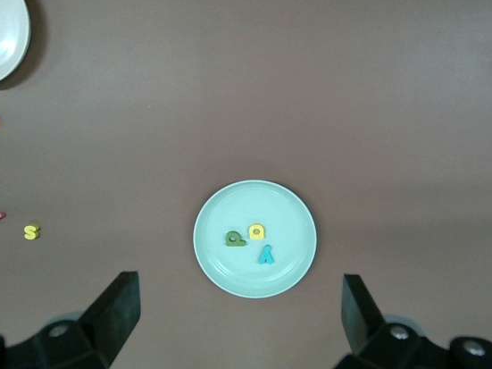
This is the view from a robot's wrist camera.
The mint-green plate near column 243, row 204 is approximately 0.197m in width.
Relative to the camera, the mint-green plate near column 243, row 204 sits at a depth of 0.572m.
